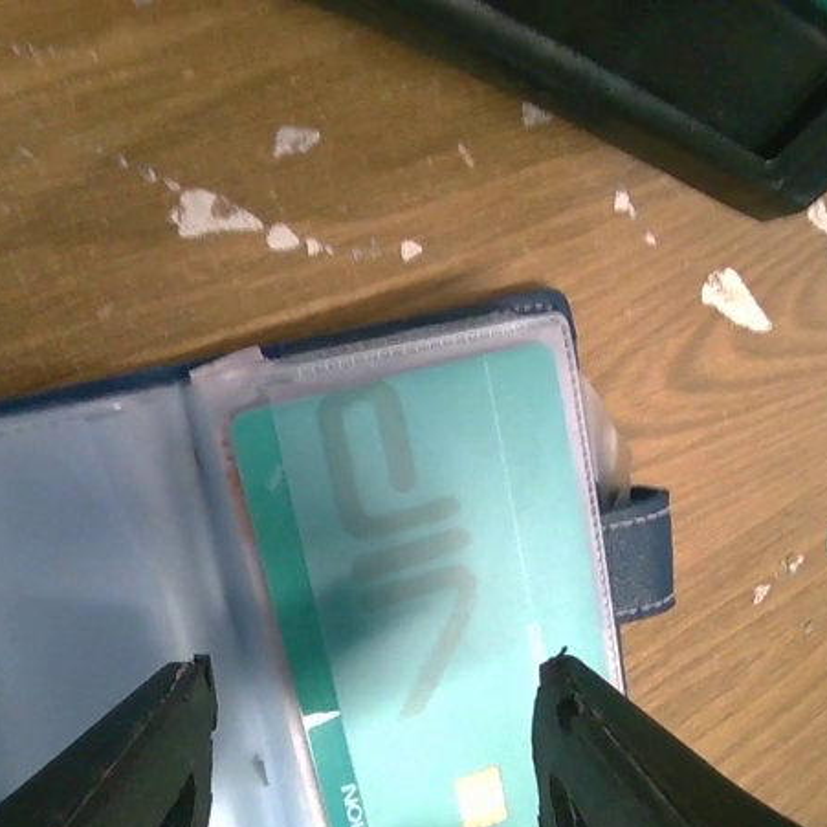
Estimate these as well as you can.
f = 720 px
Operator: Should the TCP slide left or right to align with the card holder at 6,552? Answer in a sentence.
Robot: With respect to the fingers, the card holder at 6,552 is located on the left.
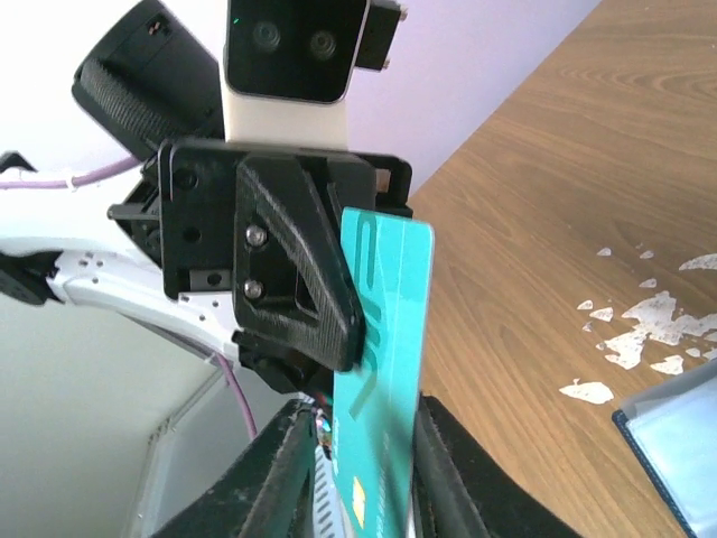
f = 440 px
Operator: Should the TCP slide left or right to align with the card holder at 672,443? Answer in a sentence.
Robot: With respect to the fingers, the card holder at 672,443 is located on the right.
